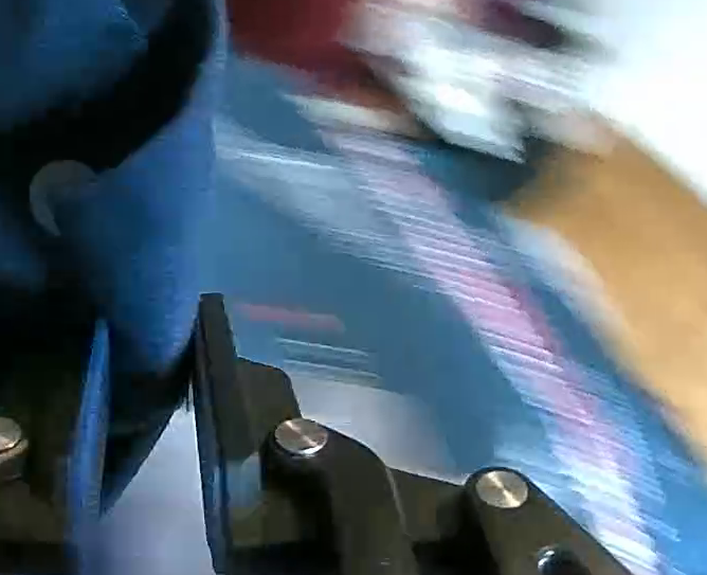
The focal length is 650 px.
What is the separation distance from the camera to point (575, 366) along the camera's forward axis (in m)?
1.103

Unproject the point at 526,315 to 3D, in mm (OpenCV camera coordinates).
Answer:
(325, 61, 1192)

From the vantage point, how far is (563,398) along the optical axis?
102.7cm

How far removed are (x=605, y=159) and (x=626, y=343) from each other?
53.8 cm

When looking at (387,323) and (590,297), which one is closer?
(387,323)

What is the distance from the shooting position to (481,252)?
4.270ft

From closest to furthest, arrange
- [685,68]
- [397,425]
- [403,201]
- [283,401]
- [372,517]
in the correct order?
[372,517]
[283,401]
[397,425]
[403,201]
[685,68]

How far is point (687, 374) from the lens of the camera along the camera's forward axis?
139.4 centimetres

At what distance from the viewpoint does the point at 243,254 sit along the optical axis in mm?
571

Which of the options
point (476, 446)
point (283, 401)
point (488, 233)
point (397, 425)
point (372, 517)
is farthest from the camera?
point (488, 233)

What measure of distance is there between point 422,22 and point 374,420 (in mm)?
1416

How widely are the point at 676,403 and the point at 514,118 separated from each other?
0.854 metres

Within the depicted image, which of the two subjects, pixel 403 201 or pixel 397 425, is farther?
pixel 403 201

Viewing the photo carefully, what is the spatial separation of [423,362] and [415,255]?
0.988 feet

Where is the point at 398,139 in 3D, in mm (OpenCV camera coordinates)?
(114, -350, 1553)

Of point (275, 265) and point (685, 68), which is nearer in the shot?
point (275, 265)

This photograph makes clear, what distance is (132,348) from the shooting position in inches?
4.13

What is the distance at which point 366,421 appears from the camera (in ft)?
1.749

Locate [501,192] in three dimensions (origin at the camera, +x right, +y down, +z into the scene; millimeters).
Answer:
(397, -234, 1694)

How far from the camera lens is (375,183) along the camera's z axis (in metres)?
1.139

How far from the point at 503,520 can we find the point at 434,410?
590mm

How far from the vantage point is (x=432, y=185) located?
142.7 centimetres

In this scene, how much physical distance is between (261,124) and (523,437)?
1.839 ft
